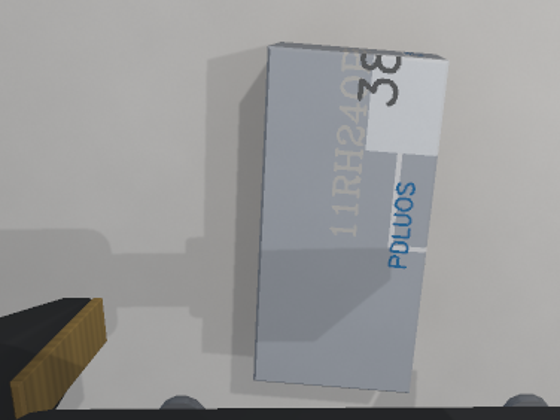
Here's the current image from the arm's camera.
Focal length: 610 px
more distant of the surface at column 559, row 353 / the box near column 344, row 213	surface at column 559, row 353
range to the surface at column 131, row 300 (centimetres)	21.2
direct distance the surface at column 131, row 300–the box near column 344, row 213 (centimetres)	8.8
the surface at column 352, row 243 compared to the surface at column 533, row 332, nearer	surface at column 352, row 243
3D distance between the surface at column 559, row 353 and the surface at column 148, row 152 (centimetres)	15.1
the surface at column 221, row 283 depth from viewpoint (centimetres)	20.6
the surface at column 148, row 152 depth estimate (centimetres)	19.5
